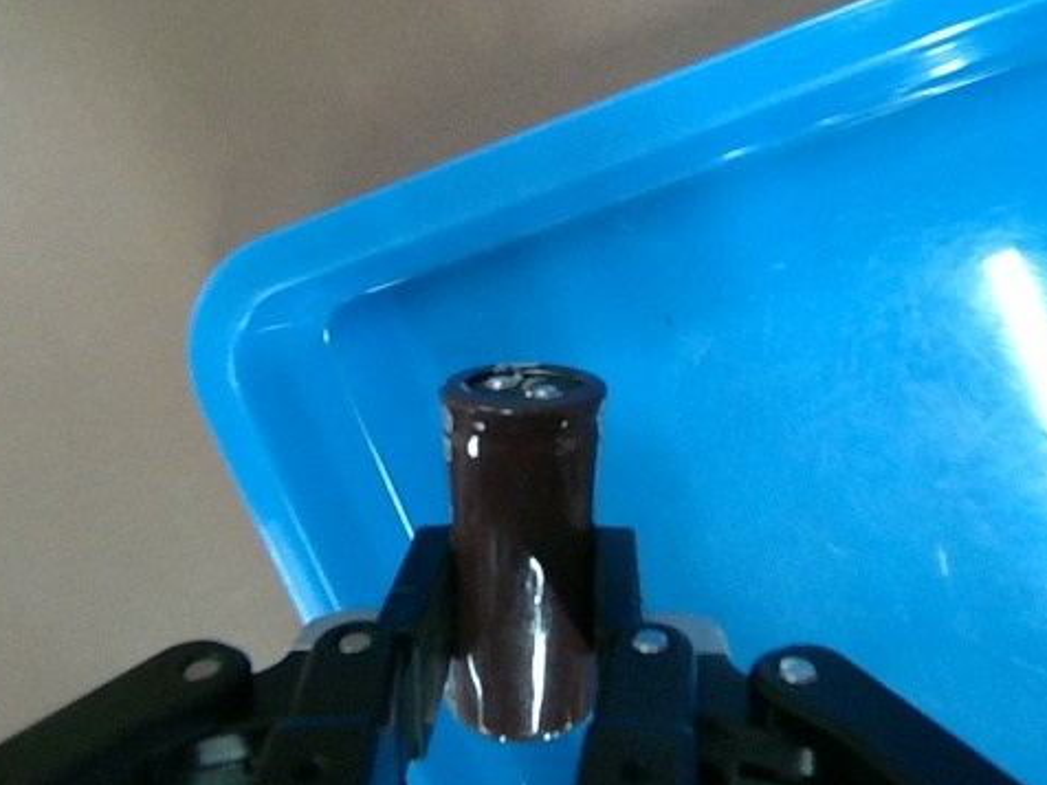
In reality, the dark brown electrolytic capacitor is 2.4 cm wide.
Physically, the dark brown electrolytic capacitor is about 6.6 cm in length.
